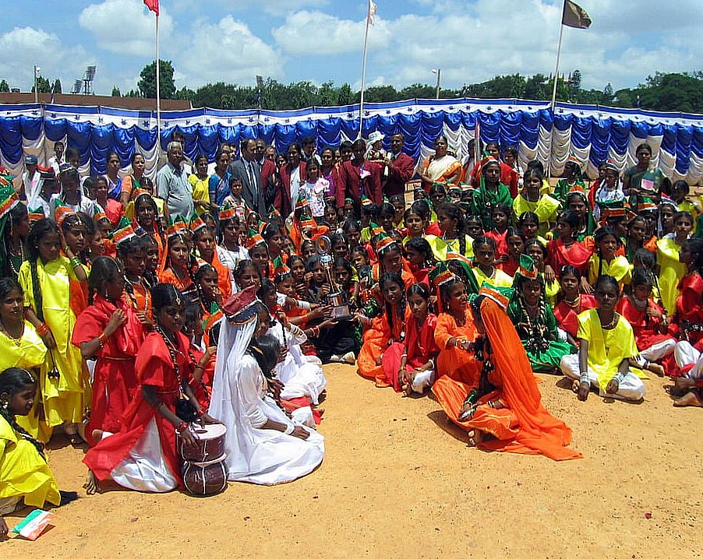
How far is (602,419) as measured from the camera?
16.7 feet

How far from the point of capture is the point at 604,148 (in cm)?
2253

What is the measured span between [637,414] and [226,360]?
3464 millimetres

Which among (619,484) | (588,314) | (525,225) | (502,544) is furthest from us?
(525,225)

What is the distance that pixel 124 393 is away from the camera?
168 inches

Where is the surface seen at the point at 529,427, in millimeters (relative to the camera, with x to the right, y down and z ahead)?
(1332, 1110, 4644)

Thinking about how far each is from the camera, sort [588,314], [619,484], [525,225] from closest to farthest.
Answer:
1. [619,484]
2. [588,314]
3. [525,225]

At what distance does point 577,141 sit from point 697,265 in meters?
17.2

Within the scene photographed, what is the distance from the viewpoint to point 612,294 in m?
5.49

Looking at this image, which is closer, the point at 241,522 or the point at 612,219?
the point at 241,522

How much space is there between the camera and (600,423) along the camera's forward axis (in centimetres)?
501

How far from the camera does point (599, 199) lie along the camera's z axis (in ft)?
27.3

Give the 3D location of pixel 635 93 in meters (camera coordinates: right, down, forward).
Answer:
(26.95, -17.63, 58.69)

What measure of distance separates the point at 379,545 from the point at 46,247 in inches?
123

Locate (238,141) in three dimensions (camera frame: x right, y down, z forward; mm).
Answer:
(-3595, -4421, 20050)

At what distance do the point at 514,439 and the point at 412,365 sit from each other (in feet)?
4.64

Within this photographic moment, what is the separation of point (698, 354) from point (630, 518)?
2.67 meters

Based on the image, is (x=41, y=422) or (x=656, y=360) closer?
(x=41, y=422)

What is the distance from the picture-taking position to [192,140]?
19548mm

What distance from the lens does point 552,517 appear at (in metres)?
3.73

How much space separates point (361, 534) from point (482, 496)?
88 cm

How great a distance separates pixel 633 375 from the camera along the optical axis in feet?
18.0

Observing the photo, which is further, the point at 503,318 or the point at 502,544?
the point at 503,318
